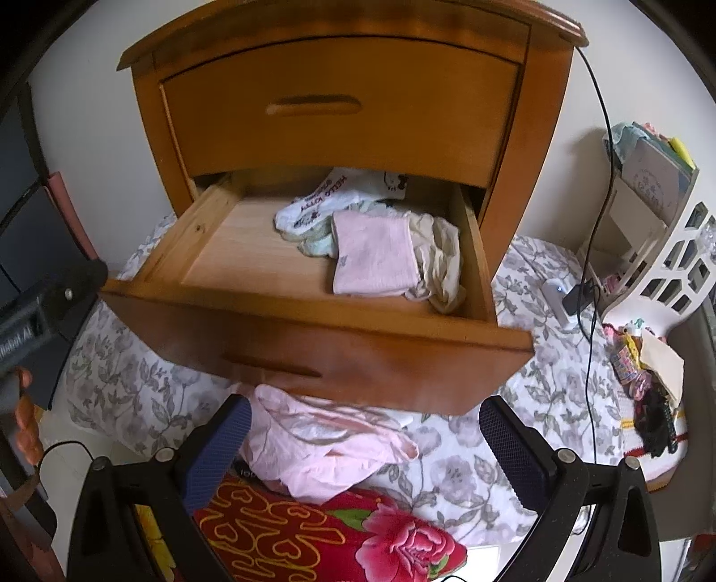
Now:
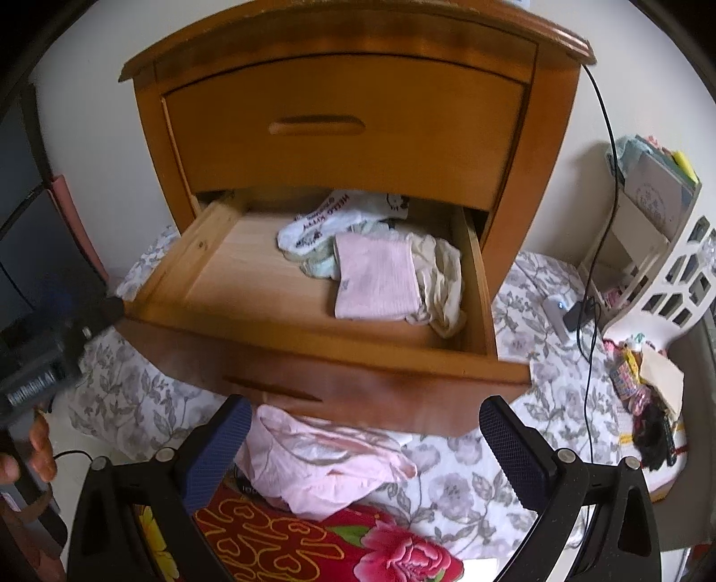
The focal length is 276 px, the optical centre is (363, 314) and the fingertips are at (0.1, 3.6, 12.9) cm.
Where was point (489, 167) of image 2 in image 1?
[485, 145]
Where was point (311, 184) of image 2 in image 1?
[309, 163]
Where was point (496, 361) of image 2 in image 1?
[496, 327]
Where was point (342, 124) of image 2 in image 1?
[339, 104]
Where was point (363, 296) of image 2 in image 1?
[361, 270]
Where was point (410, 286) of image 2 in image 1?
[409, 262]
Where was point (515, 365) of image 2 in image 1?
[517, 332]
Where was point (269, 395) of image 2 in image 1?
[268, 372]
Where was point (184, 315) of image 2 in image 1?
[181, 292]
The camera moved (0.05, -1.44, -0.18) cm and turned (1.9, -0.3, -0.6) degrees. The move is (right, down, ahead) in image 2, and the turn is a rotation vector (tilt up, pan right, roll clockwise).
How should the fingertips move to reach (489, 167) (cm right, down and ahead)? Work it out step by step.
In image 1: (485, 145)
Lens distortion: too large to triangulate
Depth by eye ≈ 21.9 cm
Right of the camera ≈ 12.3 cm
Down from the camera ≈ -14.3 cm
From the fingertips = (right, down, depth) − fingertips = (12.3, -14.3, 21.9) − (0.1, 3.6, 12.9) = (12.2, -17.9, 9.0) cm
Would the fingertips close on that exact spot? no
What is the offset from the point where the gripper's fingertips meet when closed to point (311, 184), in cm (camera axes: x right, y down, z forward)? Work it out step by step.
In image 1: (309, 163)
Lens distortion: too large to triangulate
Depth by eye ≈ 27.0 cm
Right of the camera ≈ -5.5 cm
Down from the camera ≈ -14.1 cm
From the fingertips = (right, down, depth) − fingertips = (-5.5, -14.1, 27.0) − (0.1, 3.6, 12.9) = (-5.6, -17.7, 14.1) cm
Would the fingertips close on that exact spot? no
